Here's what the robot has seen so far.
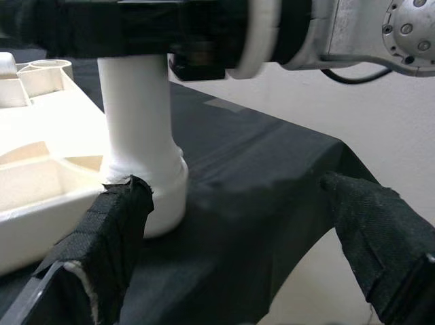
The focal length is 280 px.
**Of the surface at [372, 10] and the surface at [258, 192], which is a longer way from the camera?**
The surface at [258, 192]

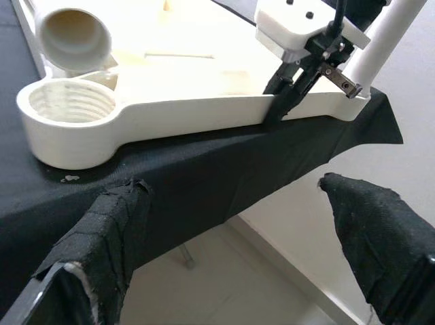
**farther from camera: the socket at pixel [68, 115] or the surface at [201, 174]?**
The surface at [201, 174]

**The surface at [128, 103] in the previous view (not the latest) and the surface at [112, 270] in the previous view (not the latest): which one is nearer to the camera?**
The surface at [112, 270] in the previous view (not the latest)

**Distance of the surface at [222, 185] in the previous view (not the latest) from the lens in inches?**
Approximately 10.2 in

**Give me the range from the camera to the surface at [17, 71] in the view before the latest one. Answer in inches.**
Approximately 15.8 in

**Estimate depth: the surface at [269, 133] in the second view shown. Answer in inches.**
Approximately 11.5 in

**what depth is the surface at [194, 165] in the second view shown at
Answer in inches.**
Approximately 9.2 in

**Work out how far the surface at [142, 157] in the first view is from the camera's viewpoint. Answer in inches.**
Approximately 7.2 in

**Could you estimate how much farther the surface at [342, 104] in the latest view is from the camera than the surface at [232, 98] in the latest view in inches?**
Approximately 5.9 in

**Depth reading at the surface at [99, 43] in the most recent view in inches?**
Approximately 8.3 in

